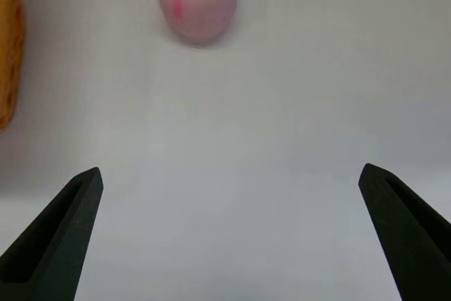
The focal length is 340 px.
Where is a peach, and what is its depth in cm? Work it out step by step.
Location: (199, 18)
Edges: (166, 23), (231, 23)
Apparent size = 231 − 166 = 65 px
Real size ≈ 5.5 cm
Depth = focal length × real size / apparent size = 340 × 5.5 / 65 = 28.8 cm
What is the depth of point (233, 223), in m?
0.293
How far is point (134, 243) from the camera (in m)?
0.287
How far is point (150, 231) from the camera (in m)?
0.289
